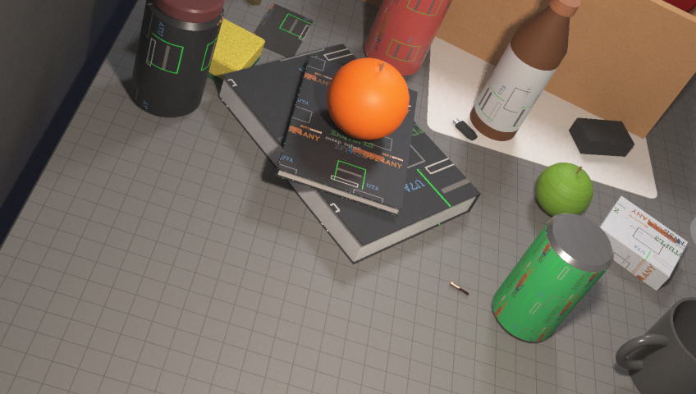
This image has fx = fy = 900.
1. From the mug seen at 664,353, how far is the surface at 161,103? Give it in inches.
~21.1 inches
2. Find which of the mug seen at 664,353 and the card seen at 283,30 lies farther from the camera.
the card
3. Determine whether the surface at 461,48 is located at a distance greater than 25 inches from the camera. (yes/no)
yes
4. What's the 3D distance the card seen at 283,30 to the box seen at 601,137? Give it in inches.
~15.7 inches
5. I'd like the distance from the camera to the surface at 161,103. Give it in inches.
~35.0 inches
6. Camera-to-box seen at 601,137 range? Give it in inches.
~42.4 inches
